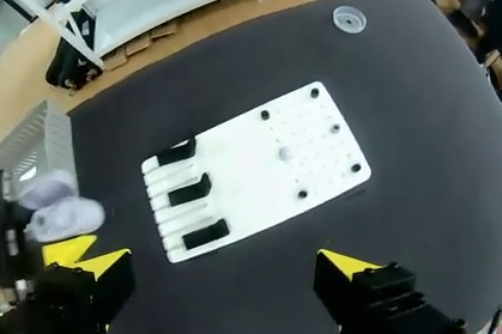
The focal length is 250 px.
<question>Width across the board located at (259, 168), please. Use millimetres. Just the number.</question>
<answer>159</answer>
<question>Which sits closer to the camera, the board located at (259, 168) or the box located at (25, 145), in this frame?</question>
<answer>board</answer>
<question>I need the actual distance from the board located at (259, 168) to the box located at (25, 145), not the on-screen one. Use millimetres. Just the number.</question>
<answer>528</answer>
